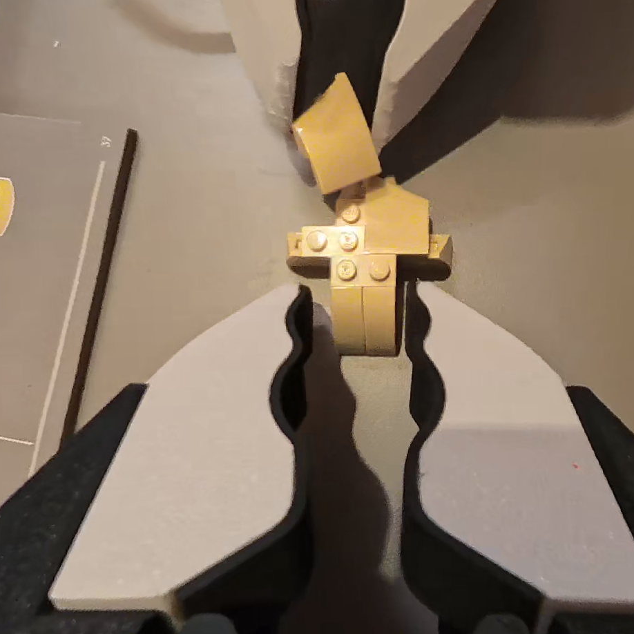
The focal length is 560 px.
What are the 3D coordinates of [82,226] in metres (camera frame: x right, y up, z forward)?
(-0.066, 0.026, 0.168)

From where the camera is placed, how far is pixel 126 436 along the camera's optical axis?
85 millimetres

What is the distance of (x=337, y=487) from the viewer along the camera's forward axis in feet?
0.475

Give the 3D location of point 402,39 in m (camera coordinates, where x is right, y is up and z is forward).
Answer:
(0.019, 0.059, 0.120)

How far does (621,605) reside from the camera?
58mm

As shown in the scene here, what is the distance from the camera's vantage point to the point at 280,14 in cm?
11.8

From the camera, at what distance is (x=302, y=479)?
0.076 m

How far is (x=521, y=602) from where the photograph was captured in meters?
0.060

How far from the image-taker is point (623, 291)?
141mm

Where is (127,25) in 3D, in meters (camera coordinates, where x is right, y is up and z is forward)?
(-0.057, 0.089, 0.181)

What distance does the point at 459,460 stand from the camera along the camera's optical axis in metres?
0.077

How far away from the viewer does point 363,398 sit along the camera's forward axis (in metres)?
0.148
